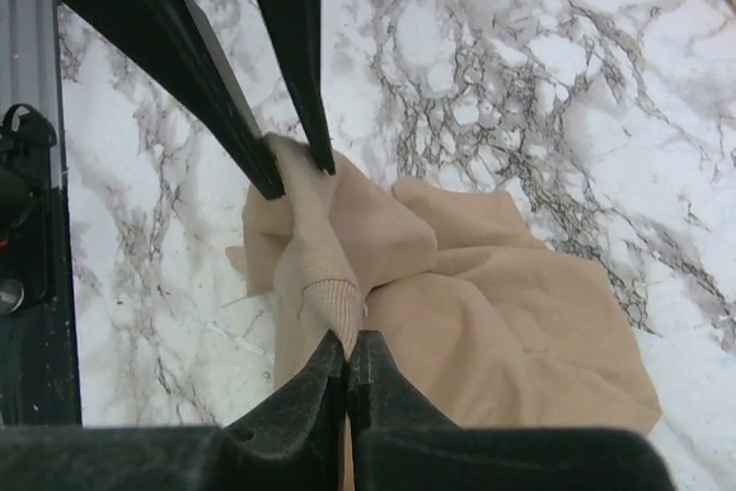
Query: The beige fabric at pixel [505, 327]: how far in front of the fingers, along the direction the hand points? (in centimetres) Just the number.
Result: 8.5
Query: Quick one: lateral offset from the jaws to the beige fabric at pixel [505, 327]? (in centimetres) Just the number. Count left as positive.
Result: -8.6
